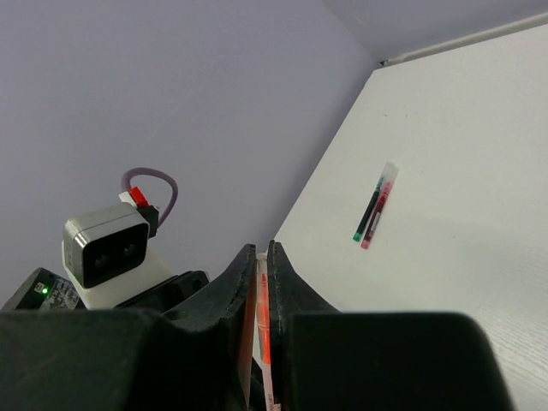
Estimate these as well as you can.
Of the surface at [367, 36] and the surface at [503, 53], the camera is closer to the surface at [503, 53].
Of the surface at [530, 85] and the surface at [167, 173], the shallower in depth is the surface at [530, 85].
Of the surface at [57, 197] and the surface at [522, 129], the one with the larger depth is the surface at [57, 197].
Seen from the camera, the surface at [491, 164] lies at a depth of 40.2 centimeters.
The direct distance between the surface at [503, 53] and the surface at [57, 197] works out to 73.7 centimeters.
Measured point to point, the surface at [367, 36] and the surface at [491, 164] are 45.7 centimeters apart.
